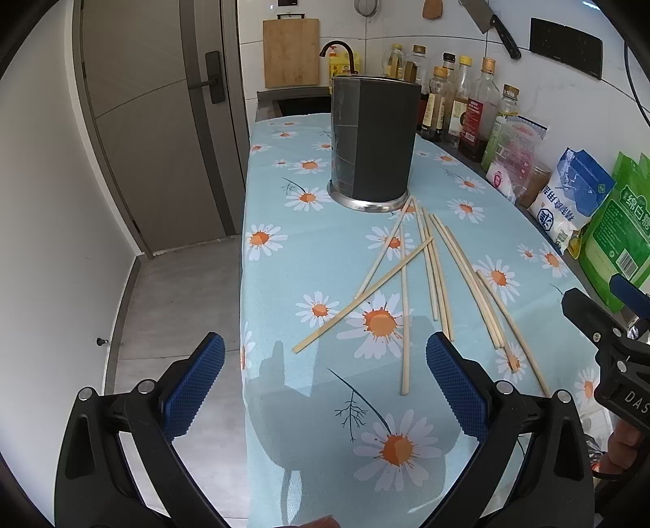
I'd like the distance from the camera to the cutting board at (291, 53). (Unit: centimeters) Roughly 83.1 cm from the viewpoint.
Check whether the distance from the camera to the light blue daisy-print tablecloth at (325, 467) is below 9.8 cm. no
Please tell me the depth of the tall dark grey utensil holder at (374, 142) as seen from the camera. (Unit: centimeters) About 25.3 cm.
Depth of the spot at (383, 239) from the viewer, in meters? Close to 0.275 m.
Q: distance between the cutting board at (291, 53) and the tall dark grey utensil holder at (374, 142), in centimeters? It's about 102.7 cm.
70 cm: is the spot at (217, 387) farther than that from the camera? yes
